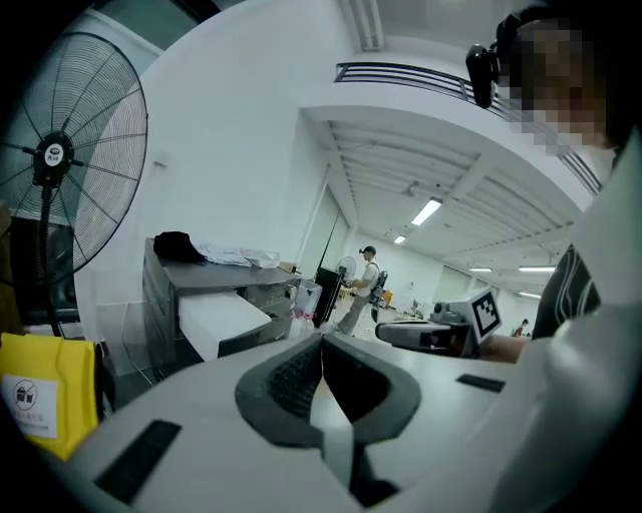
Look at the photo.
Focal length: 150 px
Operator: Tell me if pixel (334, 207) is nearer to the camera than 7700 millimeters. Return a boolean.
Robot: True
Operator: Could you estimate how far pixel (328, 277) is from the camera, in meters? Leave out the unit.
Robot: 2.579
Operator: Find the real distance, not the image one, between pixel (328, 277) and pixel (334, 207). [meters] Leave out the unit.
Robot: 1.895
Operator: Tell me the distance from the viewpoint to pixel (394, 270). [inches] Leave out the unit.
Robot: 188.6
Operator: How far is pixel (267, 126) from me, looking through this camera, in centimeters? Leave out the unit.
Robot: 102.9
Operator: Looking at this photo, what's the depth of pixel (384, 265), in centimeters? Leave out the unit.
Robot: 489.7
